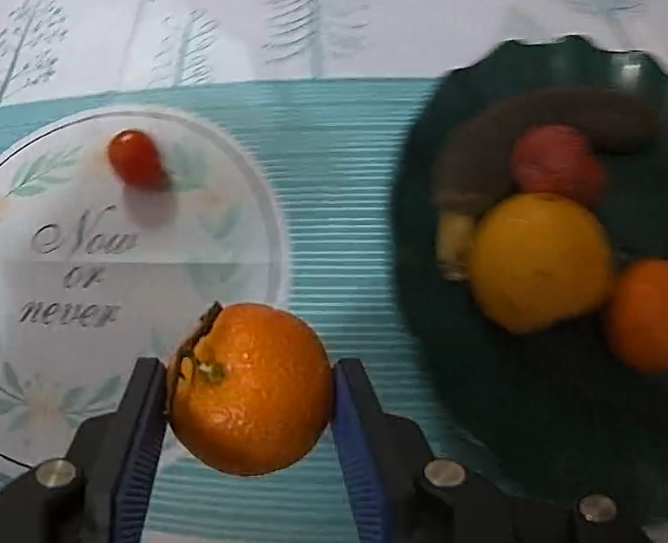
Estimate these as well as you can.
distance camera point (213, 176) Approximately 25.1 centimetres.
distance camera the green fruit dish @ (551, 419) Approximately 19.2 centimetres.
distance camera point (443, 379) Approximately 18.6 centimetres.
distance camera point (464, 57) Approximately 28.1 centimetres.
